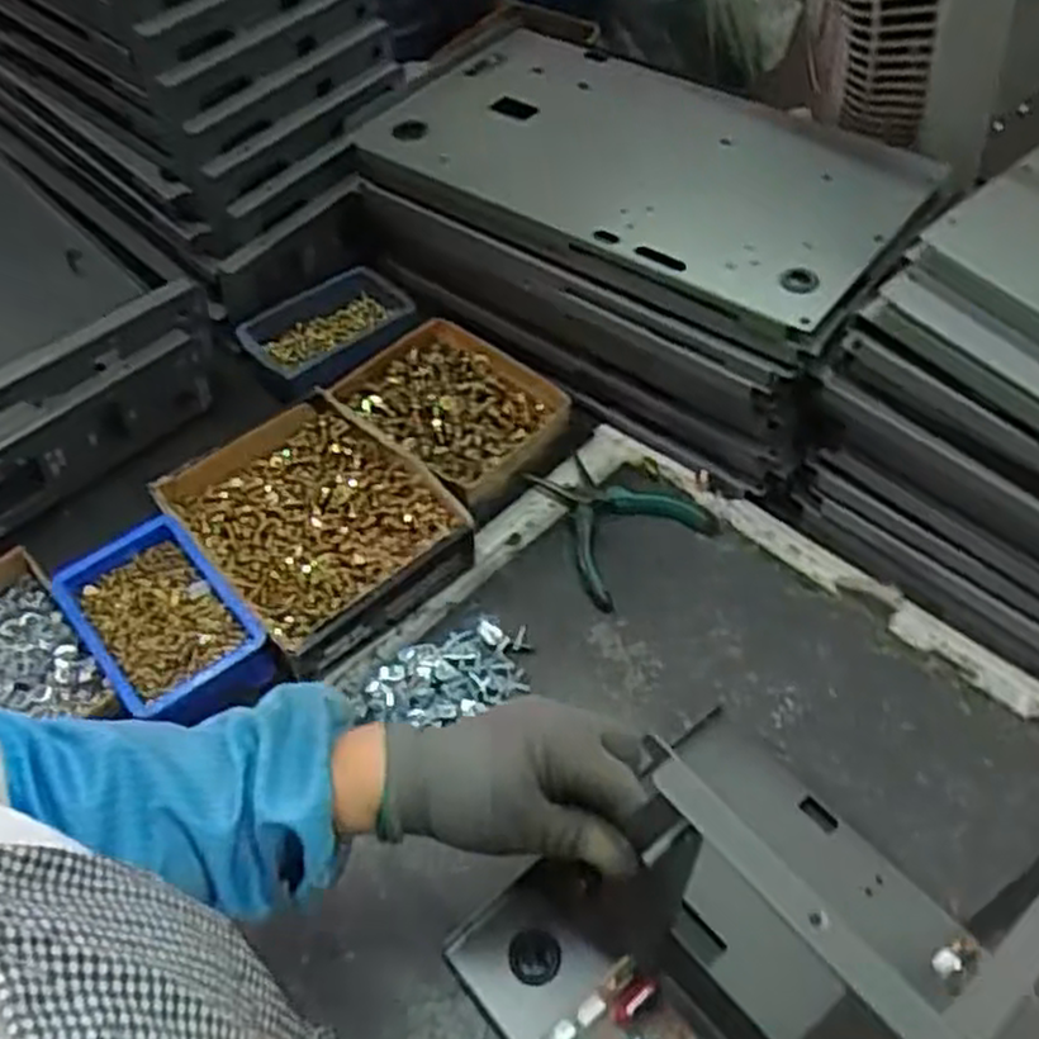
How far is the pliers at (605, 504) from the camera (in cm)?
76.0
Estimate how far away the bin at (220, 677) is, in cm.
68.8
